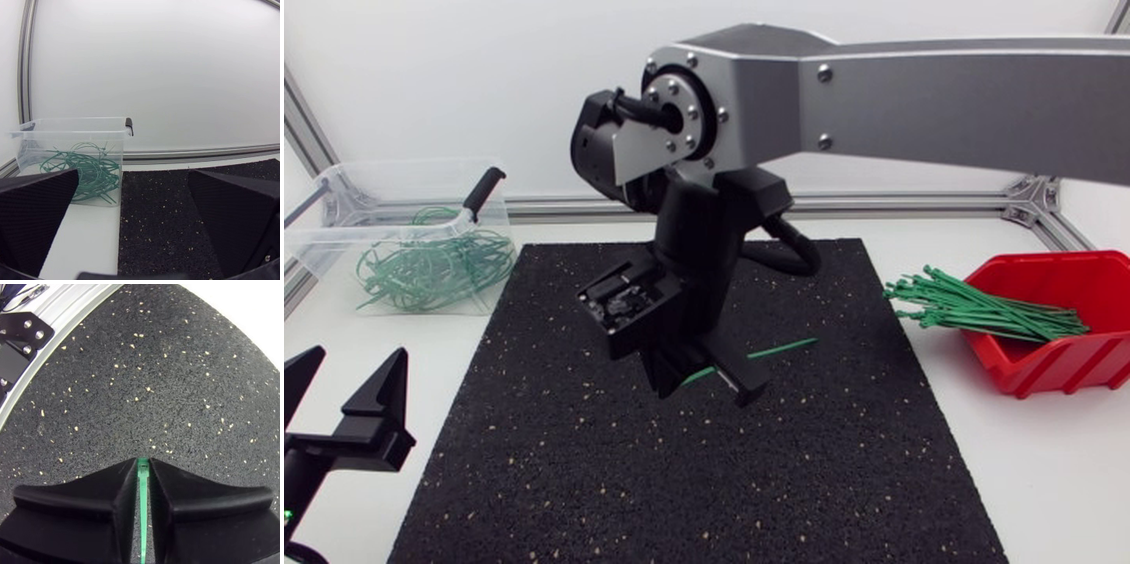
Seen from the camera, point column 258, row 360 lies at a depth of 25.2 centimetres.
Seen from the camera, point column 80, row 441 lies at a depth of 24.0 centimetres.
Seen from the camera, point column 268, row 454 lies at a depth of 25.1 centimetres.
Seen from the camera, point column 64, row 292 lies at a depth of 21.8 centimetres.
